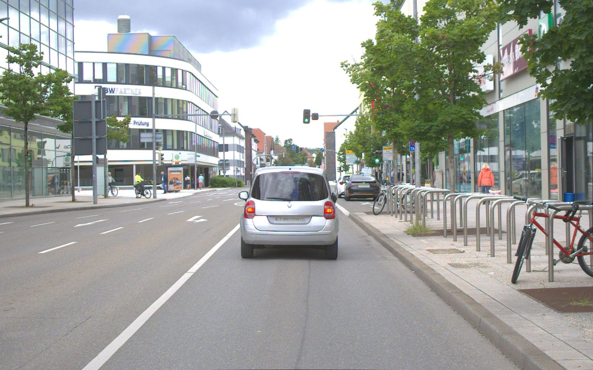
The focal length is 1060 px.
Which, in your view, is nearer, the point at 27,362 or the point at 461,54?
the point at 27,362

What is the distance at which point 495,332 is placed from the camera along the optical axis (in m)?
9.58

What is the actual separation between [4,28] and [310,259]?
98.9 ft

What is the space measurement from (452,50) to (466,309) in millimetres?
11228

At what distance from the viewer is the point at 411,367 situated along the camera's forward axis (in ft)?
27.8

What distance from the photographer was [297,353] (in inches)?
350

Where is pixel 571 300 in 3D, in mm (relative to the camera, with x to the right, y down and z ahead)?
(2983, 1282, 11394)

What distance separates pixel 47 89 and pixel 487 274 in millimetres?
39070

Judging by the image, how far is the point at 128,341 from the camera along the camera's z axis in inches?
371

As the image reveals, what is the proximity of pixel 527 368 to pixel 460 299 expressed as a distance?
383cm

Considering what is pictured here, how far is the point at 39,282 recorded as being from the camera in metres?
14.9

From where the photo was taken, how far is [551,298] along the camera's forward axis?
11763 mm

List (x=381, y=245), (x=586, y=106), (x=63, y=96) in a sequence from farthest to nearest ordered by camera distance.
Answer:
(x=63, y=96), (x=381, y=245), (x=586, y=106)

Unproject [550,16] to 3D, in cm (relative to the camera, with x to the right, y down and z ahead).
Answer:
(266, -170, 1098)

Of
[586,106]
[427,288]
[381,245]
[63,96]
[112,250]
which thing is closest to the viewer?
[586,106]

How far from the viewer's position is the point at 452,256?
17370 mm

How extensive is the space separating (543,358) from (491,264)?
7.81 meters

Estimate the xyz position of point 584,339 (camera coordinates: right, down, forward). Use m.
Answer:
(2.46, 1.33, 8.98)

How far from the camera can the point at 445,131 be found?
22.3m

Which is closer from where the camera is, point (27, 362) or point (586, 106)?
point (27, 362)

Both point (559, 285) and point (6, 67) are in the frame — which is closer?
point (559, 285)

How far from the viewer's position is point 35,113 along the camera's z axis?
49.4 metres

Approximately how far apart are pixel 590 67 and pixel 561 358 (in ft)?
12.3
